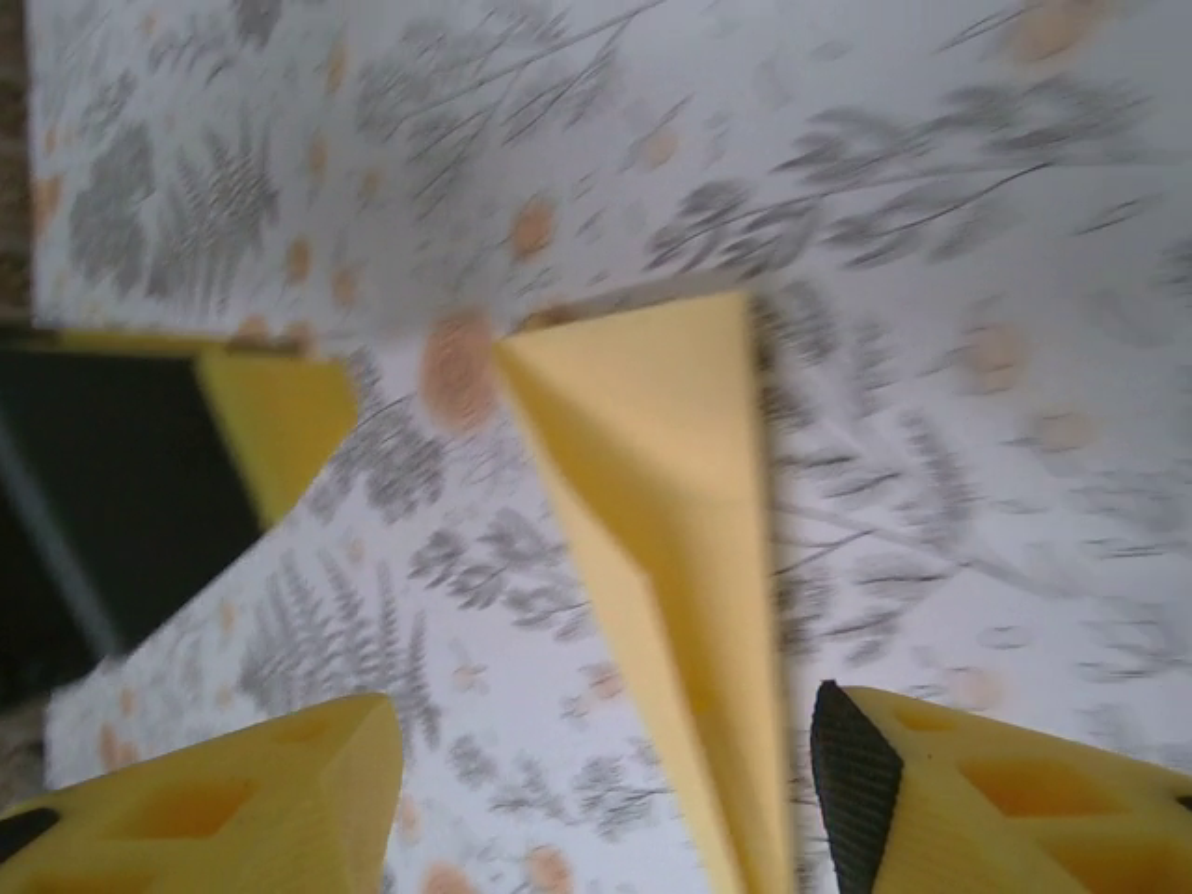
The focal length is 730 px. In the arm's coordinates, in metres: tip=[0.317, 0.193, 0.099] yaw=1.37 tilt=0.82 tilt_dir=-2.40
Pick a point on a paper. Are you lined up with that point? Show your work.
Paper: at (636, 405)
Going straight down, the gripper lands at: (867, 604)
Offset right in the image ≈ -0.056 m
Offset up in the image ≈ 0.047 m
Image right, in the arm's axes = (cos(yaw), sin(yaw)) = (cos(1.37), sin(1.37)) = (0.199, 0.980)
Image up, in the arm's axes = (-sin(yaw), cos(yaw)) = (-0.980, 0.199)
Move = offset right × image right + offset up × image up = -0.056 × (0.199, 0.980) + 0.047 × (-0.980, 0.199) = (-0.057, -0.046) m
Target = tip + move = (0.317, 0.193) + (-0.057, -0.046) = (0.260, 0.147) m
Distance to move = √((-0.057)² + (-0.046)²) = 0.073 m
Lined up (within 0.02 m)? 0.073 ≥ 0.02, so no
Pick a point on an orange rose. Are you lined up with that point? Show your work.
Orange rose: at (457, 386)
Going straight down, the gripper lands at: (867, 604)
Offset right in the image ≈ -0.136 m
Offset up in the image ≈ 0.058 m
Image right, in the arm's axes = (cos(yaw), sin(yaw)) = (cos(1.37), sin(1.37)) = (0.199, 0.980)
Image up, in the arm's axes = (-sin(yaw), cos(yaw)) = (-0.980, 0.199)
Move = offset right × image right + offset up × image up = -0.136 × (0.199, 0.980) + 0.058 × (-0.980, 0.199) = (-0.084, -0.122) m
Target = tip + move = (0.317, 0.193) + (-0.084, -0.122) = (0.233, 0.071) m
Distance to move = √((-0.084)² + (-0.122)²) = 0.148 m
Lined up (within 0.02 m)? 0.148 ≥ 0.02, so no
